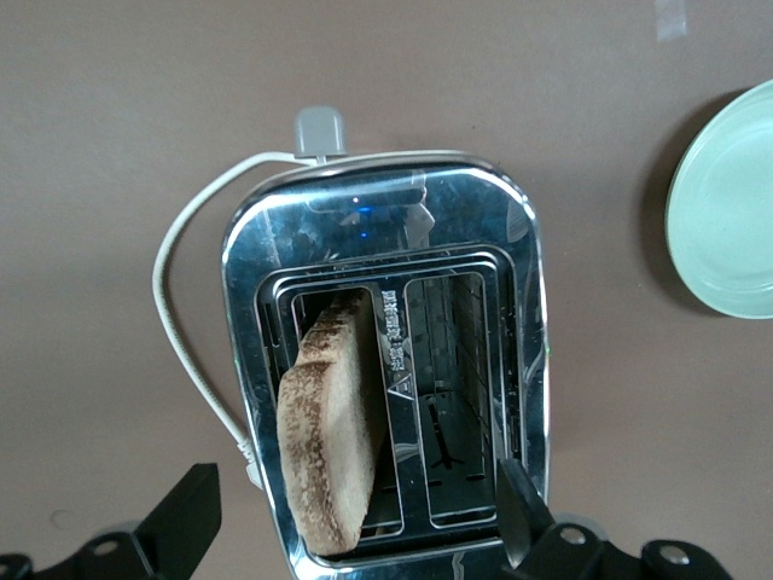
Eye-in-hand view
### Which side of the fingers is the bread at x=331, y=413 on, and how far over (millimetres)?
left by 14

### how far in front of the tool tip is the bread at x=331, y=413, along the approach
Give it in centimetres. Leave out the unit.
3.0

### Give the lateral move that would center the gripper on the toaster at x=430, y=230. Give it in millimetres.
right by 28

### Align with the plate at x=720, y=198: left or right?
right

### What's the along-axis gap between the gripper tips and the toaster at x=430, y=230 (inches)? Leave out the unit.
1.8

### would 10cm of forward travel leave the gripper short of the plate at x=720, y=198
Yes.

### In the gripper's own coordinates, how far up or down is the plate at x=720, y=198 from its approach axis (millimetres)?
up by 123

